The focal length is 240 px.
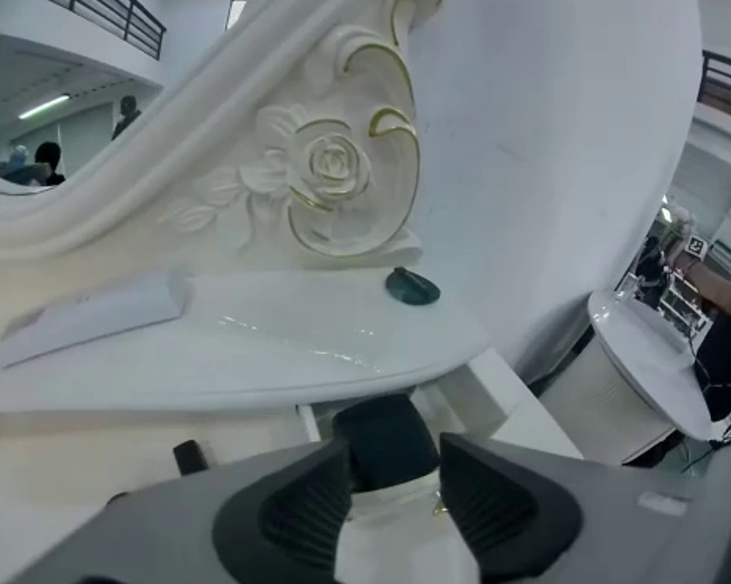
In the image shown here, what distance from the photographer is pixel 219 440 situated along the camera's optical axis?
0.531 feet

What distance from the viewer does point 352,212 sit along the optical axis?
206mm

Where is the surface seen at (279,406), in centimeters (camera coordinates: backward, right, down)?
(-12.1, -5.0, 6.3)

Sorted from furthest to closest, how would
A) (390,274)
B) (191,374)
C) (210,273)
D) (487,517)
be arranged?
1. (390,274)
2. (210,273)
3. (191,374)
4. (487,517)

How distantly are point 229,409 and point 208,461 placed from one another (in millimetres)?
93

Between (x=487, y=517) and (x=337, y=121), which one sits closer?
(x=487, y=517)

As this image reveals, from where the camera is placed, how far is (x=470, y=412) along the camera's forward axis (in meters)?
0.175

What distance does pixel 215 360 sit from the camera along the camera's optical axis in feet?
0.420

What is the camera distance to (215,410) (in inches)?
4.39

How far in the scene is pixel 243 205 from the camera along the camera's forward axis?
178 mm

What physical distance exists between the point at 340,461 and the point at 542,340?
0.930 m

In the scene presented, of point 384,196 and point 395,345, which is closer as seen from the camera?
point 395,345

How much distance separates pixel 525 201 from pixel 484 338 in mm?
273

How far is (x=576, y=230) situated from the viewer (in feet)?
1.381

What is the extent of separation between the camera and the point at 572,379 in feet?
1.875

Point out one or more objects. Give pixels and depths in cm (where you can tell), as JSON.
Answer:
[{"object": "small dark green disc", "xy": [414, 287], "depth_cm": 22.0}, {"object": "round white table", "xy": [648, 360]}, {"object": "black-capped bottle", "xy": [385, 442]}, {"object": "rose scroll", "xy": [334, 165], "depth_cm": 16.7}]

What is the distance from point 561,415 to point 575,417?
0.070 m

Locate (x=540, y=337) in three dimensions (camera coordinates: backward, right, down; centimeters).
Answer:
(-69.4, 61.5, 14.6)
